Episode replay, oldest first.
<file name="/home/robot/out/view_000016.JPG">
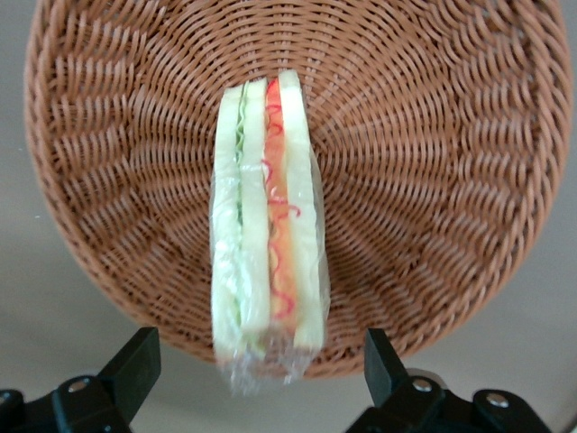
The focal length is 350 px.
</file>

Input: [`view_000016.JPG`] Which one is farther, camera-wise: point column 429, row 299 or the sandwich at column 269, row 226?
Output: point column 429, row 299
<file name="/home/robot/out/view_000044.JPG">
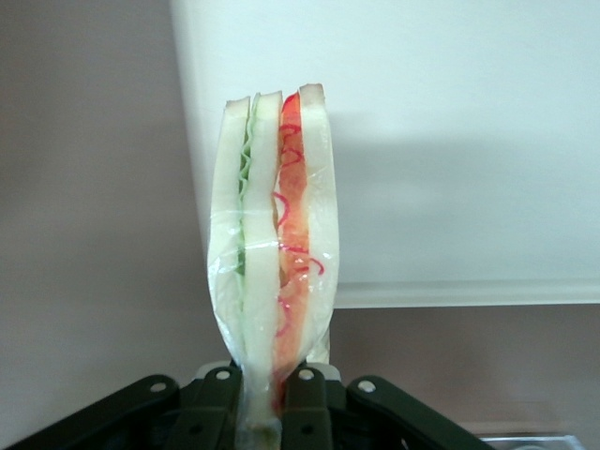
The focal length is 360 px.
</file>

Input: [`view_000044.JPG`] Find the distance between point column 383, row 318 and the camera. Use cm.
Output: 32.1
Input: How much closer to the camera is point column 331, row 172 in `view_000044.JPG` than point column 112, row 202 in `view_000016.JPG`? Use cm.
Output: 9.7
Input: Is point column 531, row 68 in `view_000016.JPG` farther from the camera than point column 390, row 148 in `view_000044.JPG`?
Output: nope
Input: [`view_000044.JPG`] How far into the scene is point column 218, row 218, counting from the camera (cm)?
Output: 12.8
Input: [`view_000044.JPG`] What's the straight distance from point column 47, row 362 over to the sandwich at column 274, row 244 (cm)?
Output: 34.2
